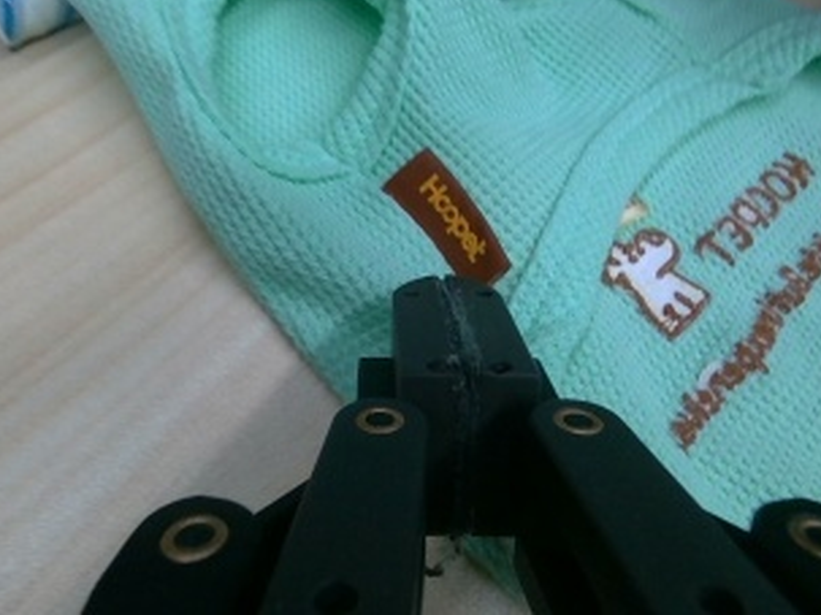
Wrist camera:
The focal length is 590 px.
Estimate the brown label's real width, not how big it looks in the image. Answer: Approx. 1.0 centimeters.
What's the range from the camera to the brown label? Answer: Approx. 11.2 centimeters.
